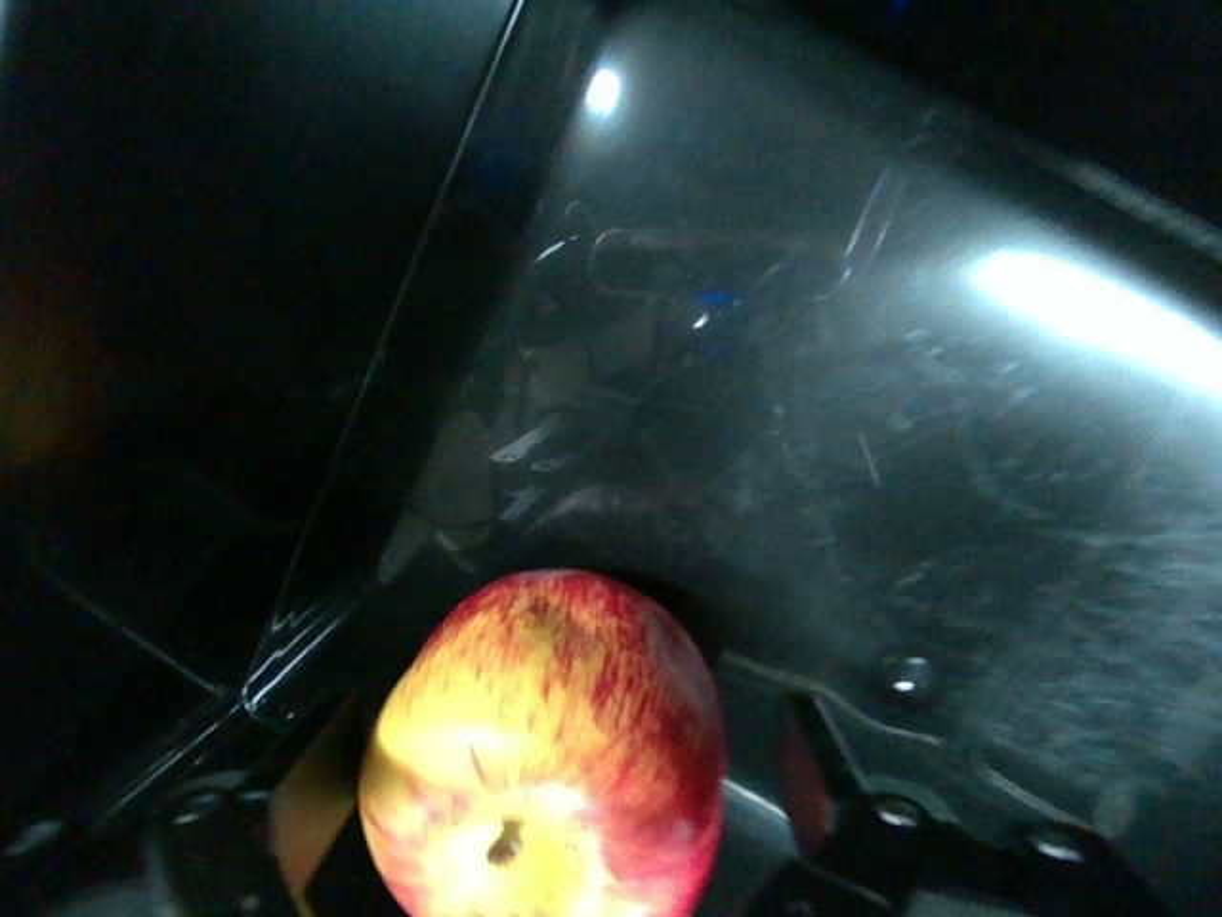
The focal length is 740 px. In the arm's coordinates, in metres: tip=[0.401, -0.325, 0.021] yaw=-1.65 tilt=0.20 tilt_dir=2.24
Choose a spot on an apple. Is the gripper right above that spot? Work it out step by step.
Apple: pixel (545, 755)
Spot straight below the gripper: (570, 746)
Error right in the picture ≈ 0.006 m (as if seen from straight overhead; perspective puts the point's pixel left of the landing spot)
Error up in the picture ≈ 0.027 m
Picture right, in the arm's axes = (cos(yaw), sin(yaw)) = (cos(-1.65), sin(-1.65)) = (-0.079, -0.997)
Picture up, in the arm's axes = (-sin(yaw), cos(yaw)) = (0.997, -0.079)
Move = error right × picture right + error up × picture up = 0.006 × (-0.079, -0.997) + 0.027 × (0.997, -0.079) = (0.026, -0.008) m
New position = tip + move = (0.401, -0.325) + (0.026, -0.008) = (0.427, -0.333) m
Length of the move = √(0.026² + (-0.008)²) = 0.027 m
Lined up (within 0.02 m)? 0.027 ≥ 0.02, so no
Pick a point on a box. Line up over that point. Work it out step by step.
Box: pixel (1068, 308)
Spot straight below the gripper: (570, 746)
Error right in the picture ≈ 0.103 m
Error up in the picture ≈ 0.093 m
Picture right, in the arm's axes = (cos(yaw), sin(yaw)) = (cos(-1.65), sin(-1.65)) = (-0.079, -0.997)
Picture up, in the arm's axes = (-sin(yaw), cos(yaw)) = (0.997, -0.079)
Move = error right × picture right + error up × picture up = 0.103 × (-0.079, -0.997) + 0.093 × (0.997, -0.079) = (0.085, -0.110) m
New position = tip + move = (0.401, -0.325) + (0.085, -0.110) = (0.486, -0.435) m
Length of the move = √(0.085² + (-0.110)²) = 0.139 m
Lined up already (within 0.02 m)? 0.139 ≥ 0.02, so no
